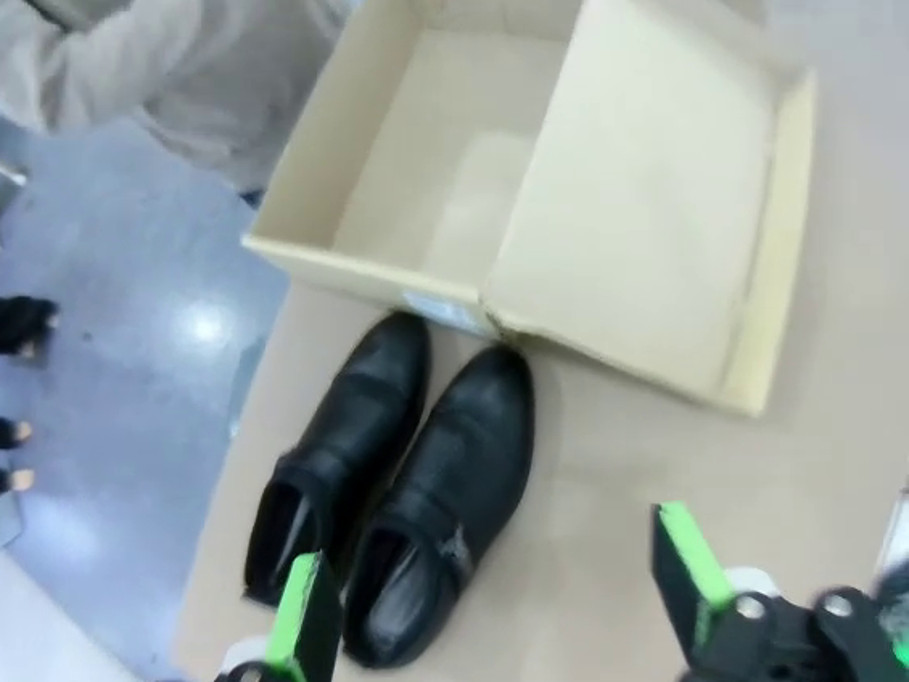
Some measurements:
From the image, the width of the shoes is estimated at 0.087 m.
Relative to the camera, the shoes sits at a depth of 0.413 m.
